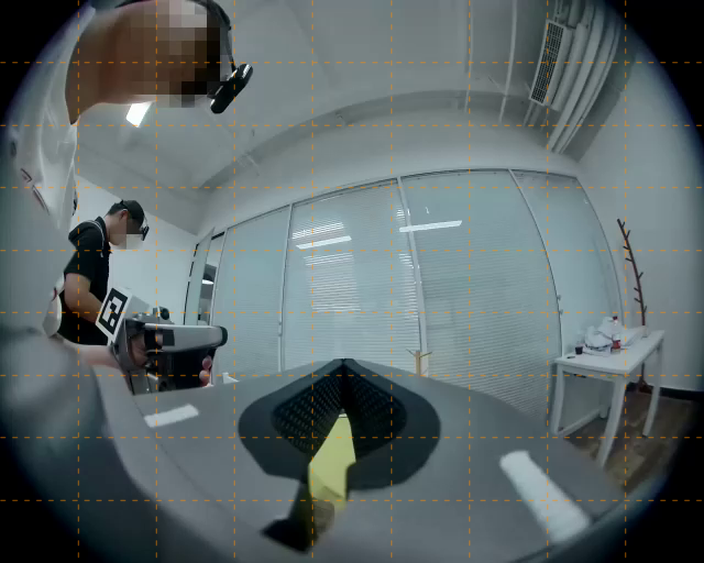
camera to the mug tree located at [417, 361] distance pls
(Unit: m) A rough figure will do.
0.66 m.
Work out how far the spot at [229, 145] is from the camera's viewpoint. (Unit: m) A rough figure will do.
1.52 m.
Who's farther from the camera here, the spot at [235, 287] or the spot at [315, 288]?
The spot at [235, 287].
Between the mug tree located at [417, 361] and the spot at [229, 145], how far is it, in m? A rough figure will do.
2.97 m.
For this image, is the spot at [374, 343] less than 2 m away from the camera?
Yes.
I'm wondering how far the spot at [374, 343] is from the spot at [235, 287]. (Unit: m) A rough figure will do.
1.51 m.
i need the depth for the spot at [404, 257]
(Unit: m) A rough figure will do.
1.14 m.
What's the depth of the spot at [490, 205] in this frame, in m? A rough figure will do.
1.01 m.
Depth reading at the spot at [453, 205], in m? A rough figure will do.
1.10 m.
